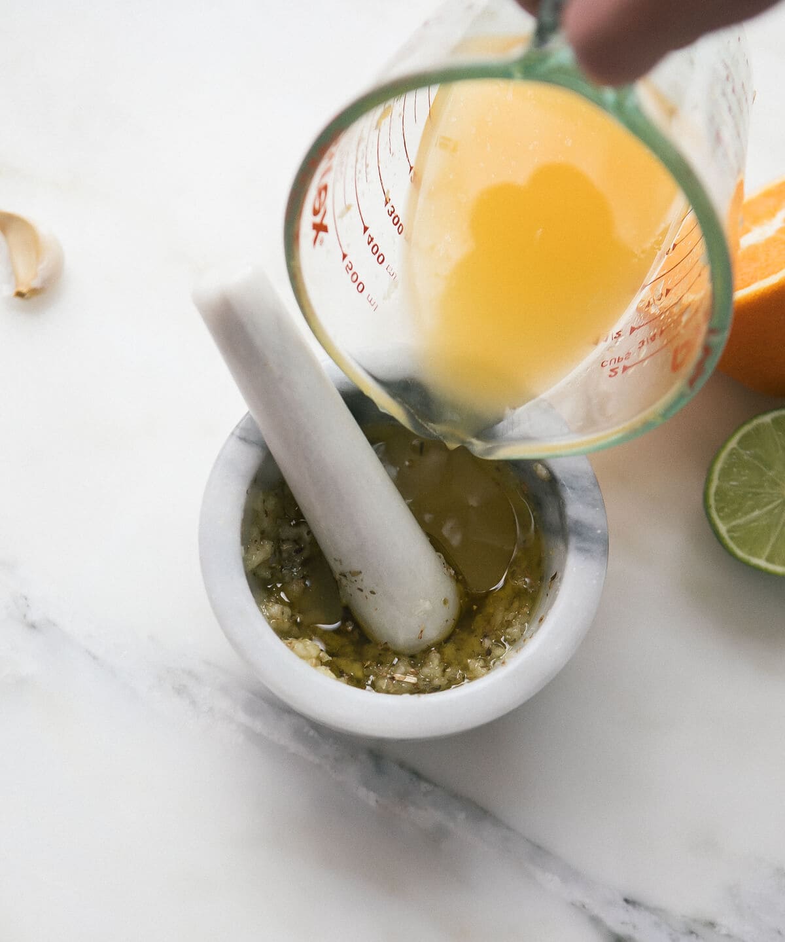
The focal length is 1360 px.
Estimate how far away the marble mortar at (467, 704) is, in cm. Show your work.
Opposite edges: (200, 573), (607, 573)
Physical size ≈ 10.5 cm
Size in pixels = 607 − 200 = 407 px
Distance from the camera = focal length × physical size / size in pixels = 1360 × 10.5 / 407 = 35.1 cm
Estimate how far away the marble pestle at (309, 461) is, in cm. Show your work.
Opposite edges: (208, 282), (433, 646)
Physical size ≈ 11.3 cm
Size in pixels = √((433 − 208)² + (646 − 282)²) = 428 px
Distance from the camera = focal length × physical size / size in pixels = 1360 × 11.3 / 428 = 35.9 cm
